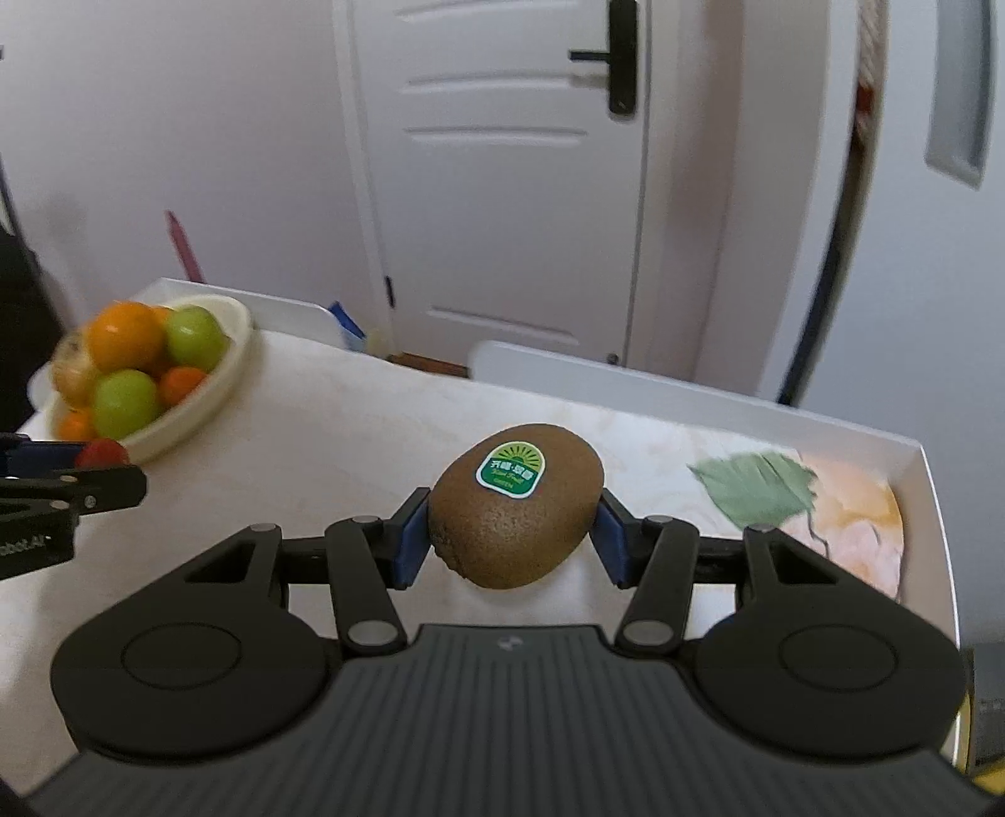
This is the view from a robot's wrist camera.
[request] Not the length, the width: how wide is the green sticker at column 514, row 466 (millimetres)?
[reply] approx. 15 millimetres
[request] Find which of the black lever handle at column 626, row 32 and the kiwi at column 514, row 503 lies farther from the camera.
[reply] the black lever handle
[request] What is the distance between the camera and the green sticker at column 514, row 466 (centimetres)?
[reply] approx. 12.4 centimetres
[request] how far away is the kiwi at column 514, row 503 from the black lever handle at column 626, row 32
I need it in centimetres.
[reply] approx. 102.2 centimetres
